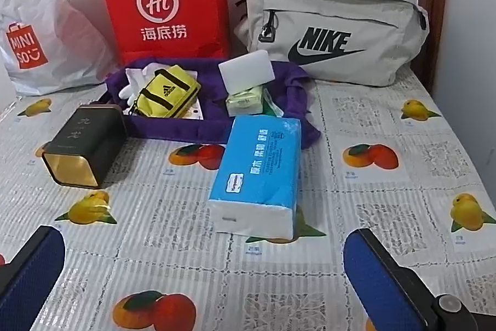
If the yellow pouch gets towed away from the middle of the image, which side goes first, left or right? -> left
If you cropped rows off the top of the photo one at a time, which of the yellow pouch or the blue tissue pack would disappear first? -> the yellow pouch
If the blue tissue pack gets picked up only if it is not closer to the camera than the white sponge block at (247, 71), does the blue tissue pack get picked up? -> no
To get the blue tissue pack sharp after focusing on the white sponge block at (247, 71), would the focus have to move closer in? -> yes
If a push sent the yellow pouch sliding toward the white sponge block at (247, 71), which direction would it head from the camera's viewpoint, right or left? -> right
